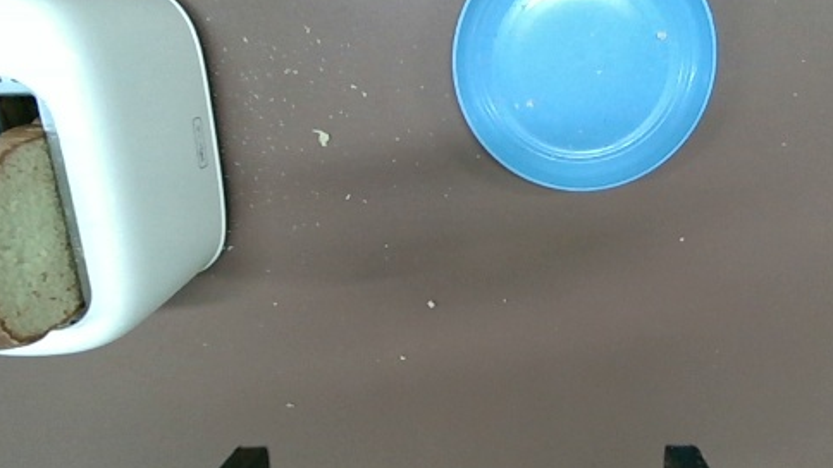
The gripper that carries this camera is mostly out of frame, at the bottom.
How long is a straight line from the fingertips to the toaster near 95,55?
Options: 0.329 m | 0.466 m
0.329 m
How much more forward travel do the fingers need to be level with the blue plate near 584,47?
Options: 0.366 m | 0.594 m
0.366 m
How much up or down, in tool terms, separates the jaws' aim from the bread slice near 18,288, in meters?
up 0.005 m
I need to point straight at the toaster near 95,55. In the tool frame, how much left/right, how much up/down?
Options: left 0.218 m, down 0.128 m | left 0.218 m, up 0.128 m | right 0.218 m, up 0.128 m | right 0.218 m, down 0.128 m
left 0.218 m, up 0.128 m
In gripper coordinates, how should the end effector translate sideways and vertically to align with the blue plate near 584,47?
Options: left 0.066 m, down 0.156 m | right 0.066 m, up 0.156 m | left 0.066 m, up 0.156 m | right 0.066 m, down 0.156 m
right 0.066 m, up 0.156 m
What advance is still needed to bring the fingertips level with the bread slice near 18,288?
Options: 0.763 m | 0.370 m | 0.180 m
0.180 m
